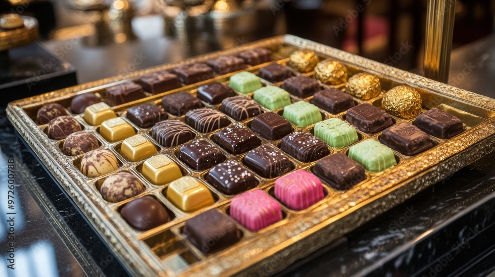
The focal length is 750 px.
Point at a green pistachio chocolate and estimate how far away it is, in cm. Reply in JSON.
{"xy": [372, 155], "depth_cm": 46.2}
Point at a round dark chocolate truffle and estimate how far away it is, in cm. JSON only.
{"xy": [145, 213], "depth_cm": 42.6}
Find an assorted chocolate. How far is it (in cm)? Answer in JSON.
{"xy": [439, 123], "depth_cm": 48.9}
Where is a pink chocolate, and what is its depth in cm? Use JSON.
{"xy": [255, 209], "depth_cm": 41.8}
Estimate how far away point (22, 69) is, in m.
0.669
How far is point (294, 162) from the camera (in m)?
0.476
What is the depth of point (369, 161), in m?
0.460
